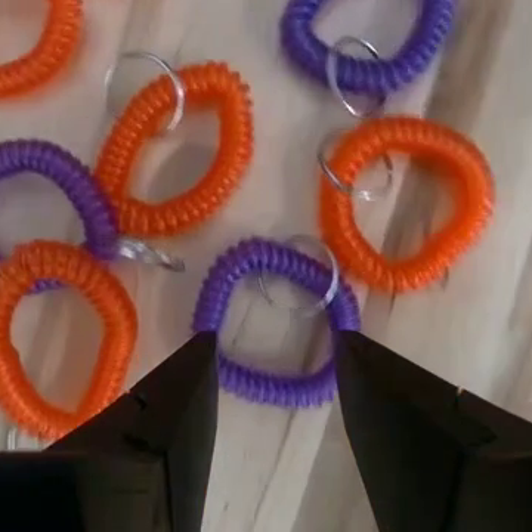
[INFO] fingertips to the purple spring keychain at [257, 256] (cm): 4.0
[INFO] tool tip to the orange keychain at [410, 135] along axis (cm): 5.2
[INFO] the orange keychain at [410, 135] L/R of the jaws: right
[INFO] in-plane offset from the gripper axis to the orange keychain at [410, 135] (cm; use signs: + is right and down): (4.1, -4.2)
